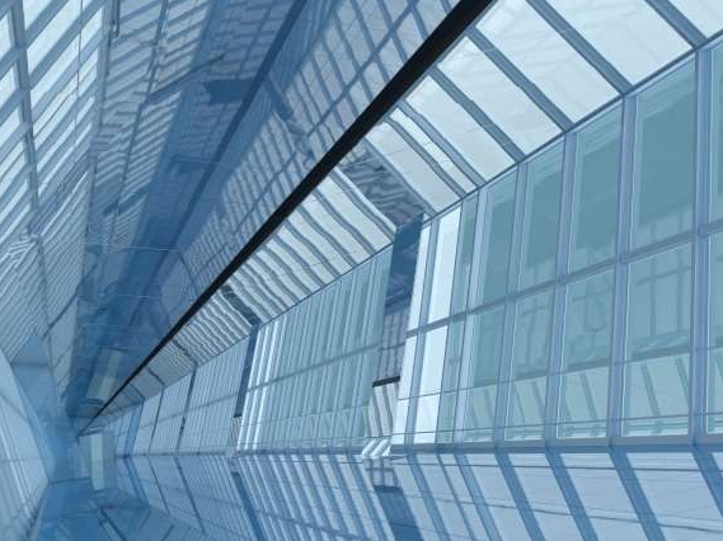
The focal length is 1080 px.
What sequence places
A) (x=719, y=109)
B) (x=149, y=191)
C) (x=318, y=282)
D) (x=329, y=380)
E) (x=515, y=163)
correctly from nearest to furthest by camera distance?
(x=149, y=191)
(x=515, y=163)
(x=318, y=282)
(x=719, y=109)
(x=329, y=380)

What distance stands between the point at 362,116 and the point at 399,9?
3190mm

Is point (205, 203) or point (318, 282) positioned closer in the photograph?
point (205, 203)

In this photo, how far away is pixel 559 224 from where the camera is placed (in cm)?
1662

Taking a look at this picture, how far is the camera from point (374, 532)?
8.91 m

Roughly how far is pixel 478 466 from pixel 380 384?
292 inches

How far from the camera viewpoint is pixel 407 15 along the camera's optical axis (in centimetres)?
799

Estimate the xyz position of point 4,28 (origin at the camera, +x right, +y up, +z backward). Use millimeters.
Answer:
(-2911, 1948, -8721)

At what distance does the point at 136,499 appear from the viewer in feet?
66.8

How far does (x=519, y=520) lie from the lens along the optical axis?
321 inches

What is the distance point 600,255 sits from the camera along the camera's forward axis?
1508 inches

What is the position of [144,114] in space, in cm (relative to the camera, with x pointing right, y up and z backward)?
(-219, 155, -1091)

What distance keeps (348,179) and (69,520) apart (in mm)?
7073

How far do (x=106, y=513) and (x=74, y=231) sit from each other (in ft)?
13.6

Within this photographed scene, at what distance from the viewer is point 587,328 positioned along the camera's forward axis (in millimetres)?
37405

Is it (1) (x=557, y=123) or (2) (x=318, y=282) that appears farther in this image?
(2) (x=318, y=282)

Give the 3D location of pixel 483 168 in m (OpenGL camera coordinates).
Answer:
(2.01, 1.66, -17.83)

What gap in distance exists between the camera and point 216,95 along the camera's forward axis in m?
10.2

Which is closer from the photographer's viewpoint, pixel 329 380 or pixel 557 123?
pixel 557 123

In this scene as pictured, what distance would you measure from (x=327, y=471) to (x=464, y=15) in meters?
12.0

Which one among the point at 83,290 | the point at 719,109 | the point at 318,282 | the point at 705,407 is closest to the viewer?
the point at 705,407

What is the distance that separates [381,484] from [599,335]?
2449 cm

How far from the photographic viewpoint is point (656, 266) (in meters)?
38.3
